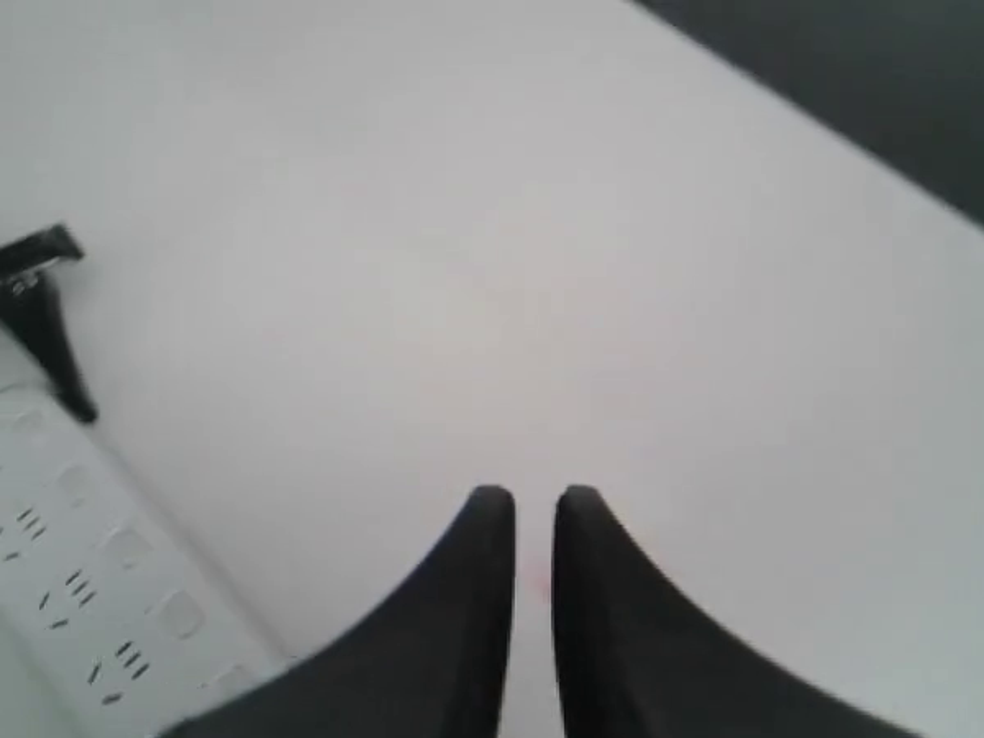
to get to the power strip at 99,624, which way does the gripper go and how far on each axis
Answer in cm. 17.7 cm to the left, 15.1 cm down and 18.3 cm forward, gripper frame.
